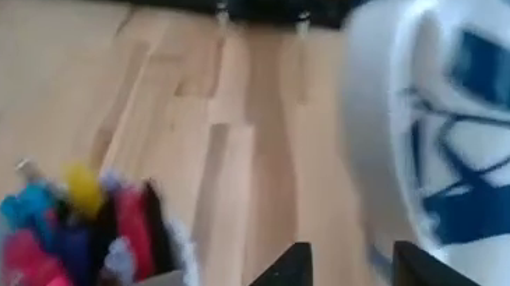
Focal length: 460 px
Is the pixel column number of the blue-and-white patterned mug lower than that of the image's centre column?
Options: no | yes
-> no
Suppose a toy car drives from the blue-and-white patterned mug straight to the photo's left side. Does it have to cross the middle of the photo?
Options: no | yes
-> yes
